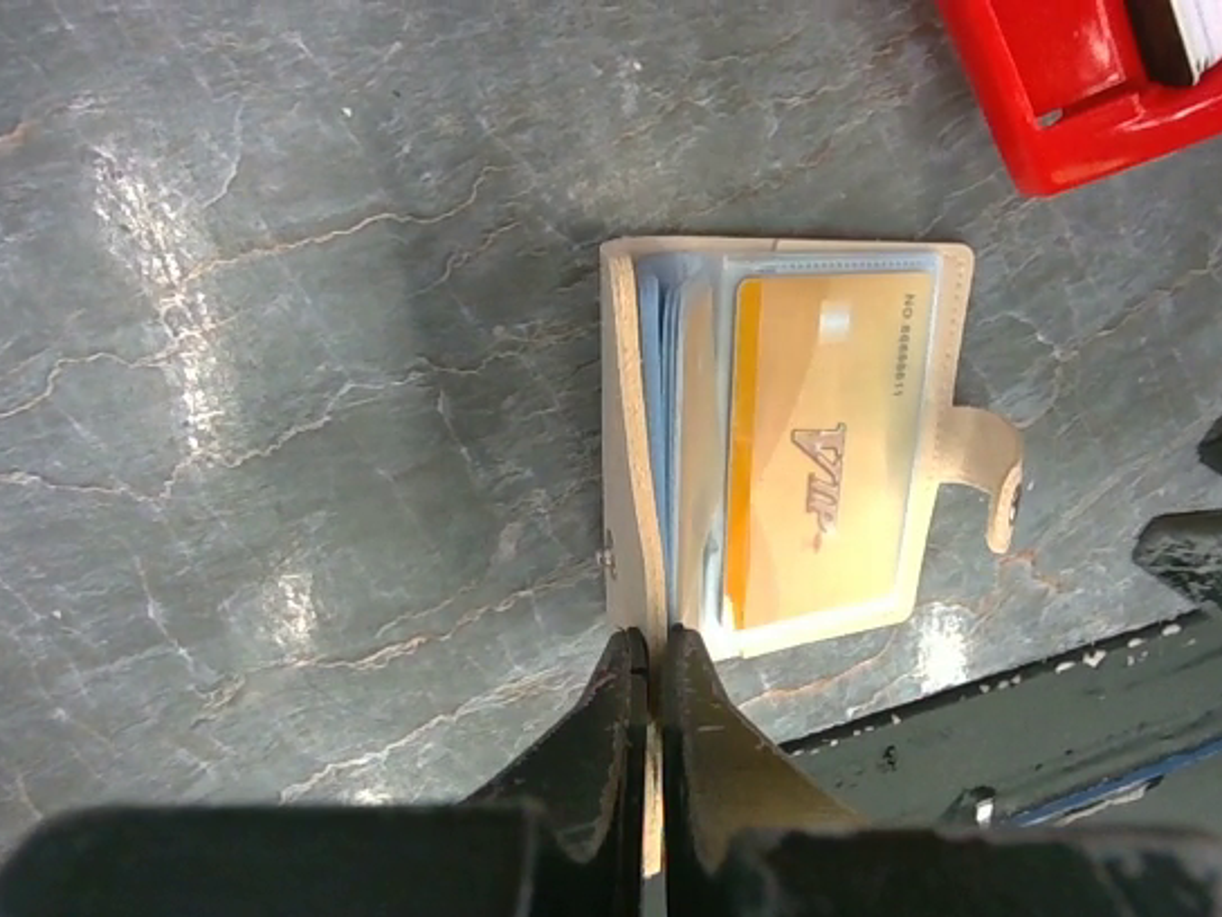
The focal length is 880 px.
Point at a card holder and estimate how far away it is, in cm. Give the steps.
Pixel: (782, 428)
Edge pixels: (810, 242), (813, 640)
Apparent size = √((813 - 810)² + (640 - 242)²) = 398 px
Actual size ≈ 10.0 cm
Distance = focal length × actual size / apparent size = 880 × 10.0 / 398 = 22.1 cm
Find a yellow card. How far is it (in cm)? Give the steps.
Pixel: (832, 347)
Edge pixels: (820, 609), (835, 274)
Apparent size = √((835 - 820)² + (609 - 274)²) = 335 px
Actual size ≈ 8.4 cm
Distance = focal length × actual size / apparent size = 880 × 8.4 / 335 = 22.1 cm
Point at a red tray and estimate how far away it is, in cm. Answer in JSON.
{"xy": [1077, 113], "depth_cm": 17.1}
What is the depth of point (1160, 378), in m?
0.255
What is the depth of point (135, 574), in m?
0.187
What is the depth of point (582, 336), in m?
0.198
